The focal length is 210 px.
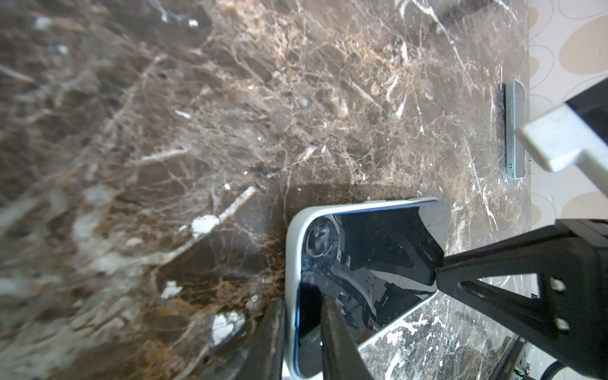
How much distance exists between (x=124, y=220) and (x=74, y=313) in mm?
26

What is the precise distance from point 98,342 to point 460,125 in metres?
0.307

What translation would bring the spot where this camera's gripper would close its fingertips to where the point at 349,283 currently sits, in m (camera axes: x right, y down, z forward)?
(0.026, -0.006, 0.015)

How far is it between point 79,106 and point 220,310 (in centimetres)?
7.8

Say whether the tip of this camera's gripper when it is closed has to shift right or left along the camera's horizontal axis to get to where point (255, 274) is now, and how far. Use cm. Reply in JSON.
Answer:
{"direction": "left", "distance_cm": 1.9}

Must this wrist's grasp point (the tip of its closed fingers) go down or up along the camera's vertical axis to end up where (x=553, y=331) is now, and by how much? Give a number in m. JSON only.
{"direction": "down", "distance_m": 0.030}

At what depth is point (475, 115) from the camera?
261mm

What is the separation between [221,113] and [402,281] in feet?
0.456

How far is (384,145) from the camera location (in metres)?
0.149

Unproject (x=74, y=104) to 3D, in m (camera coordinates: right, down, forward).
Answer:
(-0.065, -0.023, 0.061)

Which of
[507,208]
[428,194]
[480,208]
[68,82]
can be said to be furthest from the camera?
[507,208]

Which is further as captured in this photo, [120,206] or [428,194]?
[428,194]

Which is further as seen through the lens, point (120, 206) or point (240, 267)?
point (240, 267)

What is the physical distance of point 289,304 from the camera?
0.298 ft

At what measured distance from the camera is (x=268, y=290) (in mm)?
96

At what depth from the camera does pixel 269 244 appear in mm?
96

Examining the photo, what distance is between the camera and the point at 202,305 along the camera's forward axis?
8.0 cm

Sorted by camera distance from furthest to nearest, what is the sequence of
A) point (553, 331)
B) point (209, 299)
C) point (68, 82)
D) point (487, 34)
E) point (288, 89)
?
point (487, 34)
point (553, 331)
point (288, 89)
point (209, 299)
point (68, 82)

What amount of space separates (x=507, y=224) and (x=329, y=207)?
41.3 cm

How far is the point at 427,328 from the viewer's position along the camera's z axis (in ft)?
0.607

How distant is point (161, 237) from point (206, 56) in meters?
0.065

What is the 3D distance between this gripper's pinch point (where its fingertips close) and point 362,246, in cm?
4.5

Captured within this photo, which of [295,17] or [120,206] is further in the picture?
[295,17]

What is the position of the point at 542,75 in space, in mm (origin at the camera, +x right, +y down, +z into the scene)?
(565, -250, 497)

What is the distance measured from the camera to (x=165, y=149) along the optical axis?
2.90 inches

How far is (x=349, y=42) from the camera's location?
128mm

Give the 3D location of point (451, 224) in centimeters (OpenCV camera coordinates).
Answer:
(15.1, 3.3, 21.5)
